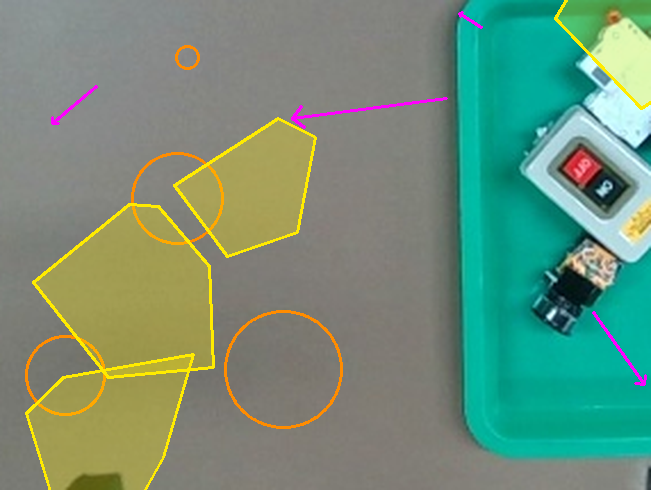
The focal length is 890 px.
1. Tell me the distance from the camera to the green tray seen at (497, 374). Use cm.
63.3 cm.
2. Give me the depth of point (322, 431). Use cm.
66.8 cm.
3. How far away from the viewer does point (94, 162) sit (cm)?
64.8 cm.
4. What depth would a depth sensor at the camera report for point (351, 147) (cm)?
61.8 cm.
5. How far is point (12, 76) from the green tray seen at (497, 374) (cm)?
40.1 cm.
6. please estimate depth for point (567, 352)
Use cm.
62.6 cm.
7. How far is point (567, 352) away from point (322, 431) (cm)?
18.8 cm.
